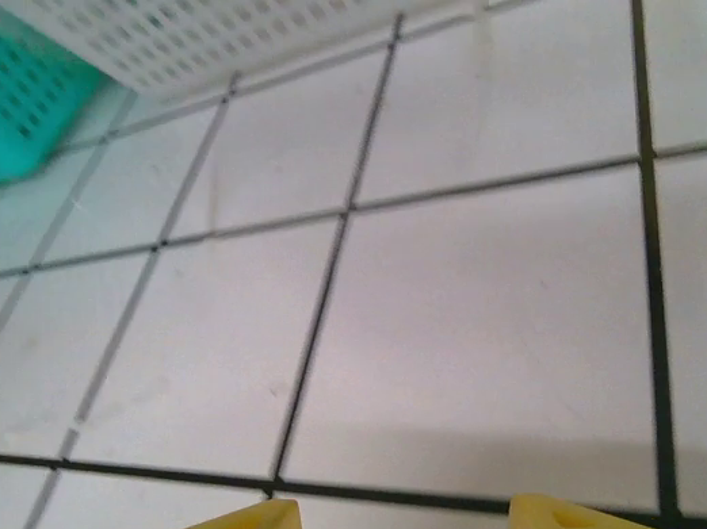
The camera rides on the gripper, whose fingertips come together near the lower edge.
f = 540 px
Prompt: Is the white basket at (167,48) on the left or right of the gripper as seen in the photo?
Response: Left.

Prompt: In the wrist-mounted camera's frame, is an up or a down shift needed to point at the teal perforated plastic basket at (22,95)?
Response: Up.

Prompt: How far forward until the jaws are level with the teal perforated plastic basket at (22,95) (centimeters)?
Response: 28.0 centimeters.

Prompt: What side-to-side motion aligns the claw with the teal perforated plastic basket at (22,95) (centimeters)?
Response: Left by 22.5 centimeters.

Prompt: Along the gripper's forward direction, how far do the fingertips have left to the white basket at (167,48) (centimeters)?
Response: 23.0 centimeters.

